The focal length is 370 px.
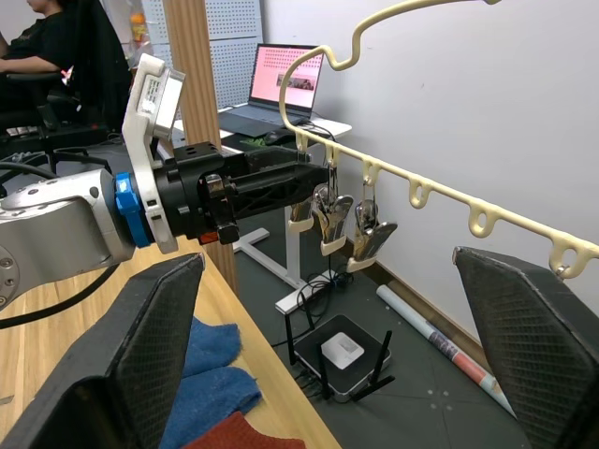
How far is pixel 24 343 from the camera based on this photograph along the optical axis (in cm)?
43.2

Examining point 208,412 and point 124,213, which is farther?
point 208,412

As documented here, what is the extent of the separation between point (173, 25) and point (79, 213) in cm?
28.1

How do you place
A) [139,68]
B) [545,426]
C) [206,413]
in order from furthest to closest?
[206,413] → [139,68] → [545,426]

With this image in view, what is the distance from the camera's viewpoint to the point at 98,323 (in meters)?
0.07

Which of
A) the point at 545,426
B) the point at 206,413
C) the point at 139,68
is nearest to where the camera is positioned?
the point at 545,426

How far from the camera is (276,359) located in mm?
411

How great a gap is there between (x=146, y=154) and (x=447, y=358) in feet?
4.36

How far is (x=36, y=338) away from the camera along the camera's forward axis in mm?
440

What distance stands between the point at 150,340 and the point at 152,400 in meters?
0.01

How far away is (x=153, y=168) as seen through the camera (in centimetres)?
22.2

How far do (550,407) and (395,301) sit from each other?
1.44 meters

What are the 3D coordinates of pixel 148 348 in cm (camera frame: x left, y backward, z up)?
(2.9, -6.9, -2.4)

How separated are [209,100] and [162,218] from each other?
11.82 inches

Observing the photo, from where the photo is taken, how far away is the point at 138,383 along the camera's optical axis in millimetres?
65

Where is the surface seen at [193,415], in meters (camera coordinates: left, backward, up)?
(0.100, -0.340, -0.182)

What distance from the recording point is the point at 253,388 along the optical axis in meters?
0.37

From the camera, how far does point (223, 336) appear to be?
16.48 inches

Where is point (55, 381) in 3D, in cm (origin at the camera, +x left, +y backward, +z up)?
(3.9, -5.7, -2.5)

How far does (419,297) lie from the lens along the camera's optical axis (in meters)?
1.36

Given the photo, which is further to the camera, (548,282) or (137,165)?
(137,165)

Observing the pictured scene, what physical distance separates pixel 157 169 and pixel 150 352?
0.17 meters

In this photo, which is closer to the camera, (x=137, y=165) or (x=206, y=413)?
(x=137, y=165)
